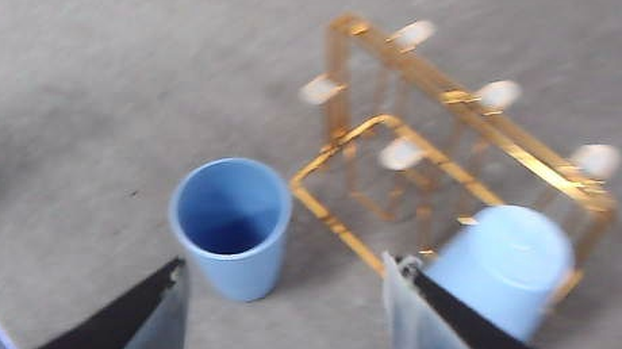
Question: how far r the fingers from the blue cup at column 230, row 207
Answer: 358 mm

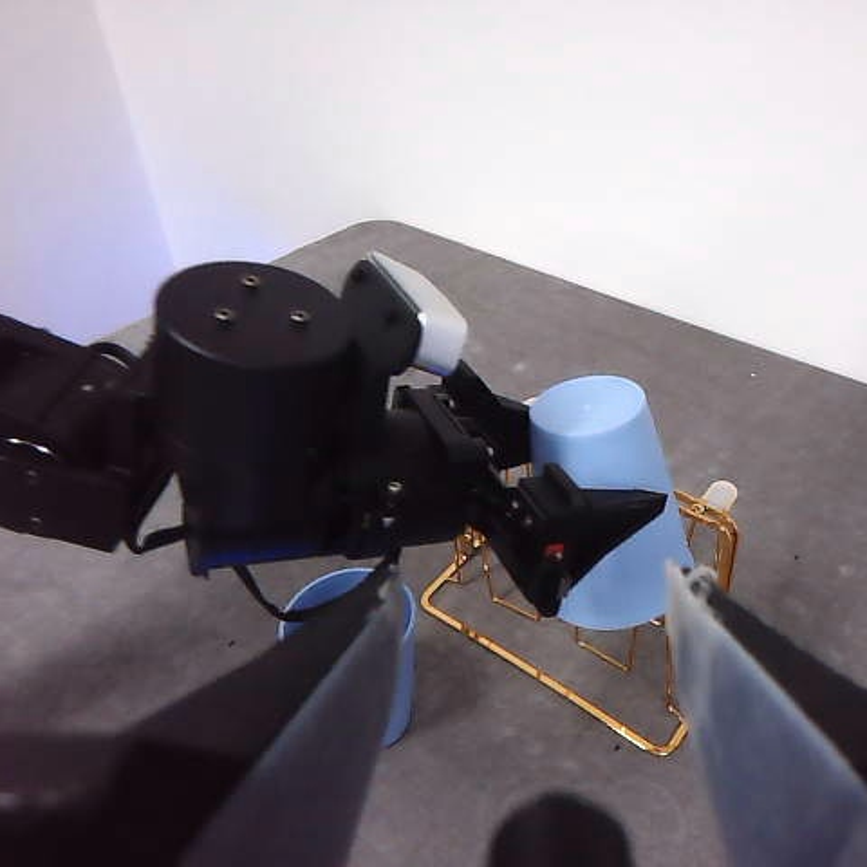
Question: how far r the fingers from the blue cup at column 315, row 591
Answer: 427 mm

